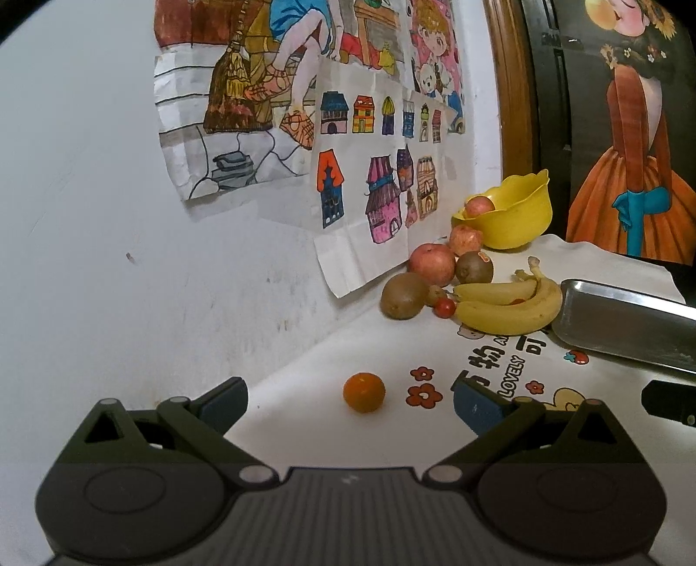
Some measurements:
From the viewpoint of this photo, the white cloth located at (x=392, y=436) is 9 inches away.
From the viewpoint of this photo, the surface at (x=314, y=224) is 12 inches away.
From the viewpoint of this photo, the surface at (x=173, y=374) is 9 inches away.
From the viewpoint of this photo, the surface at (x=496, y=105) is 24 inches away.
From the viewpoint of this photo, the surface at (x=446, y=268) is 17 inches away.
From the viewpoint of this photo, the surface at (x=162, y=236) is 8 inches away.
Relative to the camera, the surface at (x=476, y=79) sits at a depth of 24 inches.
